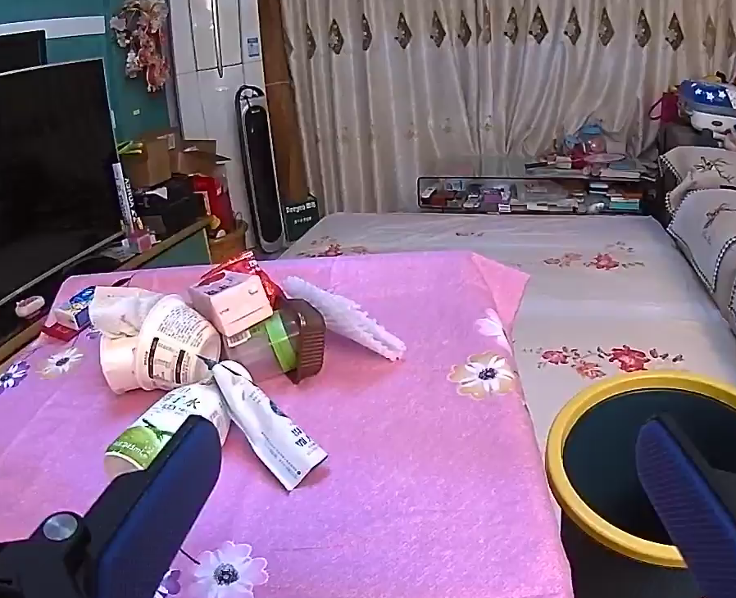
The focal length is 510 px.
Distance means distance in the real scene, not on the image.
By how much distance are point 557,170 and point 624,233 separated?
2.006 feet

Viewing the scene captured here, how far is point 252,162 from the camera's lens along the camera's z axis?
2.51 meters

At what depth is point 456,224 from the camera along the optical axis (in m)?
2.35

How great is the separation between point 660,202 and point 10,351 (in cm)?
275.2

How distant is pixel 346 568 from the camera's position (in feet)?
0.86

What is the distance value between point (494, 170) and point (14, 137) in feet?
7.91

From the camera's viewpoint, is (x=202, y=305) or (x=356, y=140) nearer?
(x=202, y=305)

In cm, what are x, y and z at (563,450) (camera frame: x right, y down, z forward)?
(17.1, 13.7, 41.1)

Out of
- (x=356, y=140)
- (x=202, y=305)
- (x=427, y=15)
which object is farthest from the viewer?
(x=356, y=140)

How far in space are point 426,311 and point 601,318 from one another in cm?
111.0

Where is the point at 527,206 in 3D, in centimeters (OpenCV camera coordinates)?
(79.1, -46.5, 240.1)

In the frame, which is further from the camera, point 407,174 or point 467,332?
point 407,174

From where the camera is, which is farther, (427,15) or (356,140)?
(356,140)

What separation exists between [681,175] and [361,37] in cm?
188.7

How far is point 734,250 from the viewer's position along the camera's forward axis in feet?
3.98

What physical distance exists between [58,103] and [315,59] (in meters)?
1.57

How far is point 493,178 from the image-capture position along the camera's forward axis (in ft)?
8.57

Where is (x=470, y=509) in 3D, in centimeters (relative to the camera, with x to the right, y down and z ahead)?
(6.1, 13.3, 29.2)

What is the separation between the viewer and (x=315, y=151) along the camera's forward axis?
2.99m

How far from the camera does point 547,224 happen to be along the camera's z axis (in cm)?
223.1

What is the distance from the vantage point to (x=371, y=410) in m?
0.40

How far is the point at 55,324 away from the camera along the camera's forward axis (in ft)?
1.89

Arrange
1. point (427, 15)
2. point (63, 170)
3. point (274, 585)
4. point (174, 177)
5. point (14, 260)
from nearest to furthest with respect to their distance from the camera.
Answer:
1. point (274, 585)
2. point (14, 260)
3. point (63, 170)
4. point (174, 177)
5. point (427, 15)
